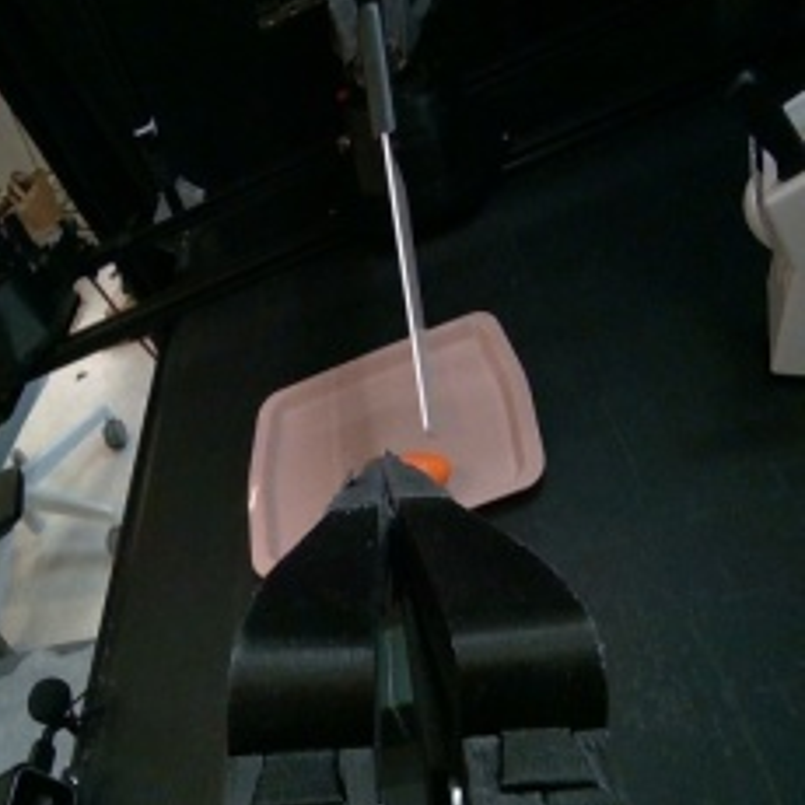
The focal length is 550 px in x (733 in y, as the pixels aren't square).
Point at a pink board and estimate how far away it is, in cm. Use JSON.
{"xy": [320, 432], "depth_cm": 48.0}
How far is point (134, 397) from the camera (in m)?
2.102
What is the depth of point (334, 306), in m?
0.579
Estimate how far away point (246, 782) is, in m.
0.070
